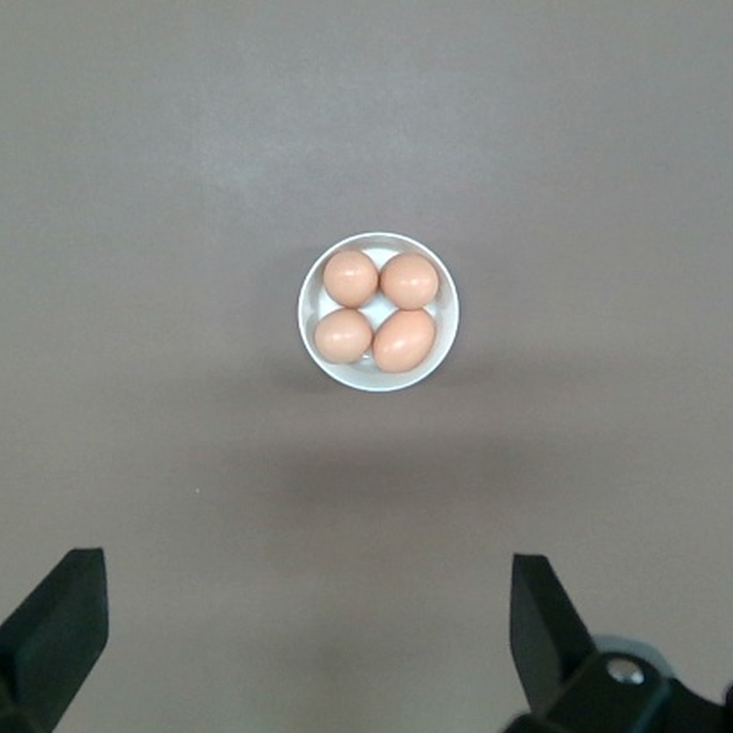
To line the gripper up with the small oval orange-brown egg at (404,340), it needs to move 1.9 inches right.
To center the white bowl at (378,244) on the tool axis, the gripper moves 1.1 inches right and 2.9 inches up.
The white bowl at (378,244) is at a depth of 21.1 inches.
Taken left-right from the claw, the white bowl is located 1.1 inches right.
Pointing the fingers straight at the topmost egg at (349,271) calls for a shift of 0.2 inches right and 2.1 inches up.
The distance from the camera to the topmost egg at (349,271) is 19.9 inches.
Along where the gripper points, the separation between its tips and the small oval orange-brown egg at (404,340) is 13.9 inches.
